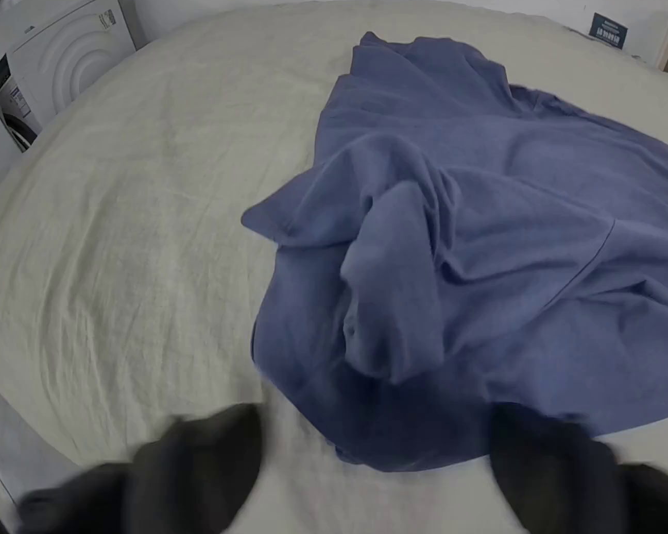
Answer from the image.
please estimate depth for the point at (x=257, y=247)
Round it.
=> Approx. 17 cm.
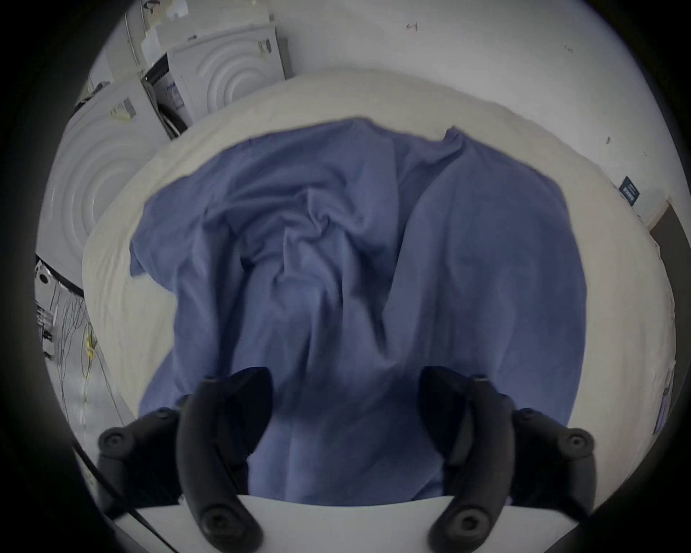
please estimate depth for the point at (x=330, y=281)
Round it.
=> Approx. 15 cm.
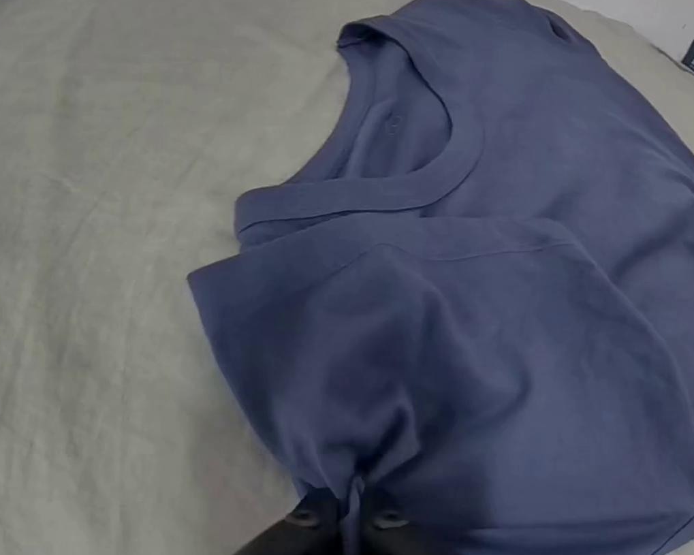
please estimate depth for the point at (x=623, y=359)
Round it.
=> Approx. 14 cm.
